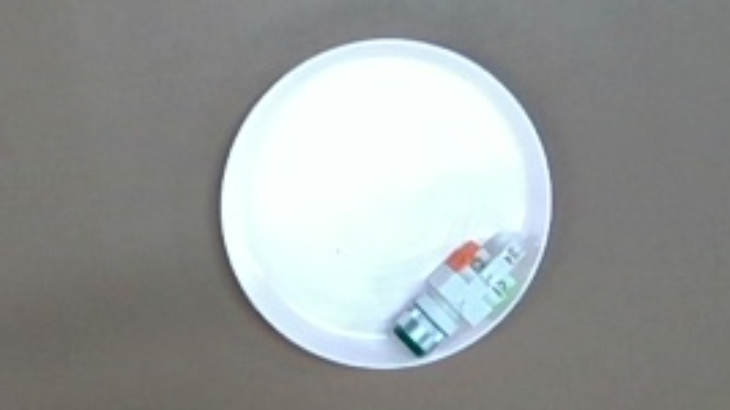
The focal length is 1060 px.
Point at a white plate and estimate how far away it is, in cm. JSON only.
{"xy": [386, 154], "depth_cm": 60.1}
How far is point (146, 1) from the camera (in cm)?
59.6
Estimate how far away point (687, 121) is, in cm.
60.1
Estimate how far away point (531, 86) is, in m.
0.60
